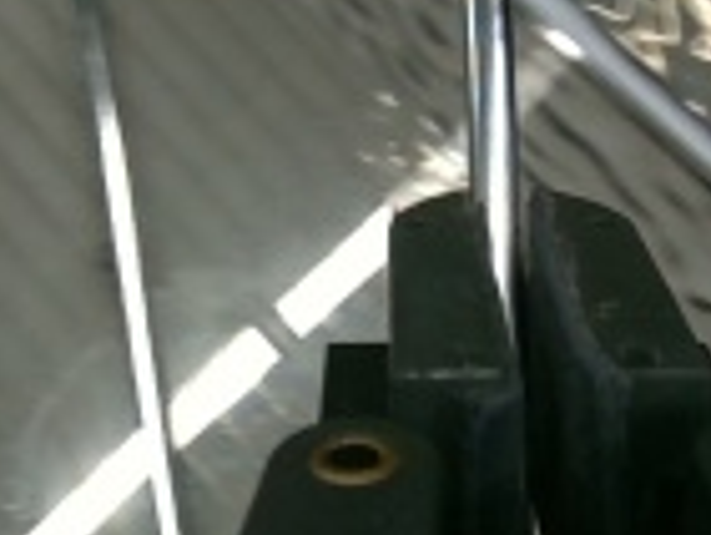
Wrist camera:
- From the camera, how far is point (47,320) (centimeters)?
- approximately 24.3 cm
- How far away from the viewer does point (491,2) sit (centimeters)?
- approximately 9.4 cm
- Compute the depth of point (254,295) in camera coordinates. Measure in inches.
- approximately 9.6 in
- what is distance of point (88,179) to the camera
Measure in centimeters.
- approximately 25.2 cm
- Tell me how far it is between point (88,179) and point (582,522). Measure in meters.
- approximately 0.193 m
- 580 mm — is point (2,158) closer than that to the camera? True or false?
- true
